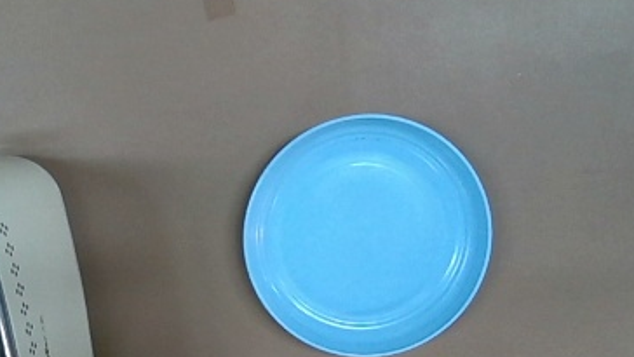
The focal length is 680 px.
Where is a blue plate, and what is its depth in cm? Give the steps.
Location: (370, 215)
Endpoints: (244, 235), (492, 235)
Size in the image = 492 - 244 = 248 px
Physical size ~ 20.0 cm
Depth = focal length * physical size / size in the image = 680 * 20.0 / 248 = 54.8 cm
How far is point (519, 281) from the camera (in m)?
0.57
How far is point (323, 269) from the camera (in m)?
0.56
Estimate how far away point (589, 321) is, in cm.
57.4
